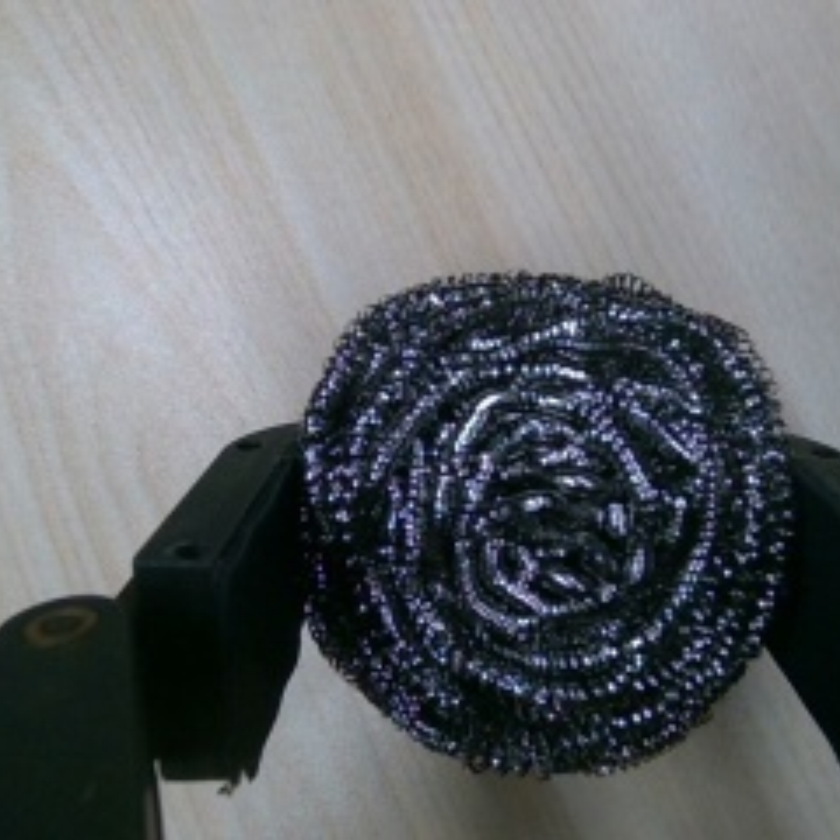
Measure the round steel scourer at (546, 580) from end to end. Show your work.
Physical size ≈ 4.8 cm
Endpoints: (546, 278), (546, 775)
Apparent size = 775 - 278 = 497 px
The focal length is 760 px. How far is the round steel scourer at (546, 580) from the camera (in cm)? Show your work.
Distance from the camera = focal length * physical size / apparent size = 760 * 4.8 / 497 = 7.3 cm
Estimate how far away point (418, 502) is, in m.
0.071
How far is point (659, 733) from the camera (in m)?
0.071
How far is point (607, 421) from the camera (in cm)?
6.8
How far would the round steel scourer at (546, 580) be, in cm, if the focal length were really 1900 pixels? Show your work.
Distance from the camera = focal length * physical size / apparent size = 1900 * 4.8 / 497 = 18.4 cm
